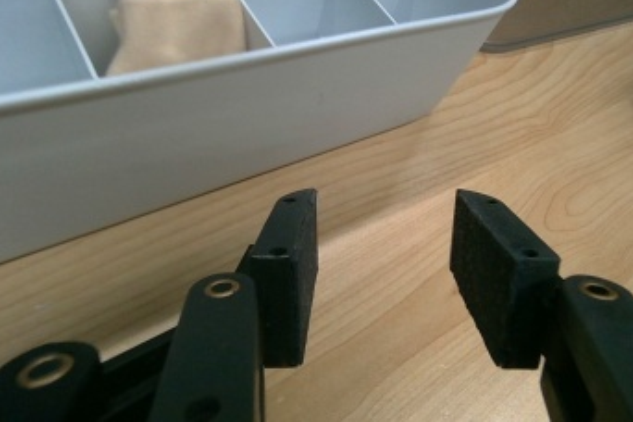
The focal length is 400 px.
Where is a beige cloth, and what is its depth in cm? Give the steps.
Pixel: (176, 17)
Opposite edges: (117, 26), (243, 26)
Apparent span = 243 − 117 = 126 px
Actual span ≈ 4.5 cm
Depth = focal length × actual span ÷ apparent span = 400 × 4.5 ÷ 126 = 14.3 cm
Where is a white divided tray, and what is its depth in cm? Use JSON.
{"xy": [87, 148], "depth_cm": 11.1}
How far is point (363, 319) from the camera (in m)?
0.166
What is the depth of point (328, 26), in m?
0.221
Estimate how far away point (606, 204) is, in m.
0.245
